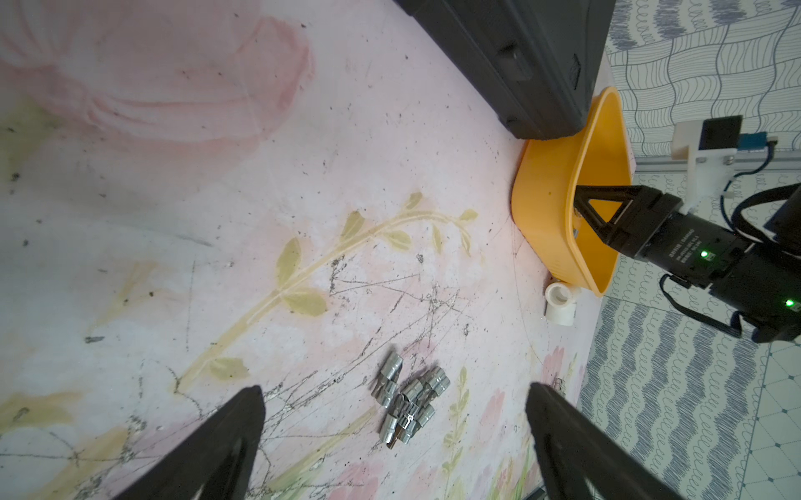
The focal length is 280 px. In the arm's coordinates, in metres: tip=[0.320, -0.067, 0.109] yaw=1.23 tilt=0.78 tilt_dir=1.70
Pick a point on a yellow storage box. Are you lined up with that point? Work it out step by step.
Yellow storage box: pixel (547, 203)
Spot straight below the gripper: (291, 319)
Error right in the image ~ 0.235 m
Error up in the image ~ 0.060 m
Image right, in the arm's axes = (cos(yaw), sin(yaw)) = (cos(1.23), sin(1.23)) = (0.334, 0.942)
Image up, in the arm's axes = (-sin(yaw), cos(yaw)) = (-0.942, 0.334)
Move = error right * image right + error up * image up = 0.235 * (0.334, 0.942) + 0.060 * (-0.942, 0.334) = (0.022, 0.241) m
New position = tip + move = (0.320, -0.067) + (0.022, 0.241) = (0.342, 0.174) m
Distance to move = sqrt(0.022**2 + 0.241**2) = 0.242 m
Lined up (within 0.02 m)? 0.242 >= 0.02, so no
